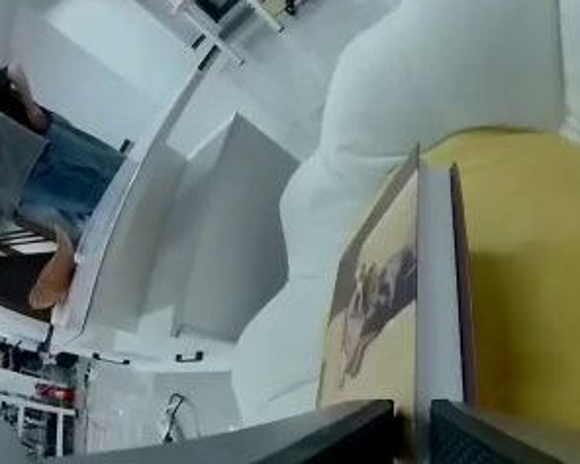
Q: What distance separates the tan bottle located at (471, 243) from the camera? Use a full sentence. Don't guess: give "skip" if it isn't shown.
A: skip
Q: For the log: distance between the yellow cushion located at (575, 288) and the spot at pixel (528, 386)? Use a full sentence. Don't guess: give "skip" if it isn't shown.
A: The yellow cushion located at (575, 288) and the spot at pixel (528, 386) sit about 81 mm from each other.
